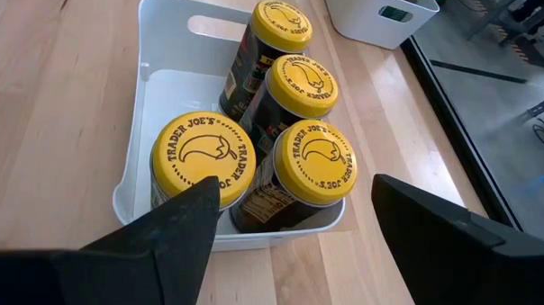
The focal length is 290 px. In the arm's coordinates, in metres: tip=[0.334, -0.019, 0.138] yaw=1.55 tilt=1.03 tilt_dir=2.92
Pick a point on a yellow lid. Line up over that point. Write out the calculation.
Yellow lid: at (203, 146)
Spot straight below the gripper: (248, 242)
Gap right in the image ~ -0.034 m
Gap up in the image ~ 0.031 m
Image right, in the arm's axes = (cos(yaw), sin(yaw)) = (cos(1.55), sin(1.55)) = (0.021, 1.000)
Image up, in the arm's axes = (-sin(yaw), cos(yaw)) = (-1.000, 0.021)
Move = gap right * image right + gap up * image up = -0.034 * (0.021, 1.000) + 0.031 * (-1.000, 0.021) = (-0.032, -0.033) m
Target = tip + move = (0.334, -0.019) + (-0.032, -0.033) = (0.302, -0.052) m
Distance to move = sqrt((-0.032)**2 + (-0.033)**2) = 0.046 m
Already lined up (within 0.02 m)? 0.046 >= 0.02, so no
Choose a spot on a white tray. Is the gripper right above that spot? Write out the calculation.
White tray: at (186, 58)
Spot straight below the gripper: (248, 242)
Gap right in the image ~ -0.058 m
Gap up in the image ~ 0.187 m
Image right, in the arm's axes = (cos(yaw), sin(yaw)) = (cos(1.55), sin(1.55)) = (0.021, 1.000)
Image up, in the arm's axes = (-sin(yaw), cos(yaw)) = (-1.000, 0.021)
Move = gap right * image right + gap up * image up = -0.058 * (0.021, 1.000) + 0.187 * (-1.000, 0.021) = (-0.188, -0.054) m
Target = tip + move = (0.334, -0.019) + (-0.188, -0.054) = (0.146, -0.073) m
Distance to move = sqrt((-0.188)**2 + (-0.054)**2) = 0.196 m
Lined up (within 0.02 m)? 0.196 >= 0.02, so no
